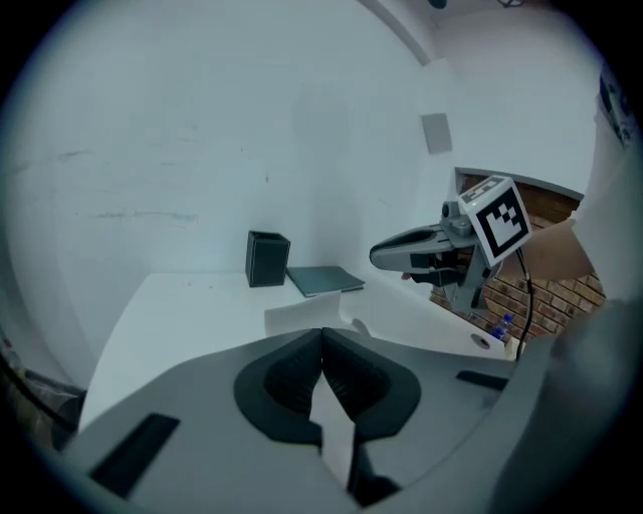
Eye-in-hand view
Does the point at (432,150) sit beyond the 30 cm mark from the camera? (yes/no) yes
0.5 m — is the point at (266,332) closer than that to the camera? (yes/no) yes
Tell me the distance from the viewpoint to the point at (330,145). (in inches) The camera sees the point at (330,145) at a depth of 16.4 in.
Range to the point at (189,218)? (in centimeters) From the viewpoint of this photo, the point at (189,218) is 29.2 cm away.
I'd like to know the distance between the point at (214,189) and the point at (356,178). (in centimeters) Going straight from the point at (214,189) to the point at (356,178) covers 45.2 cm.
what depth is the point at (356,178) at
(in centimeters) The point at (356,178) is at a depth of 51.0 cm.
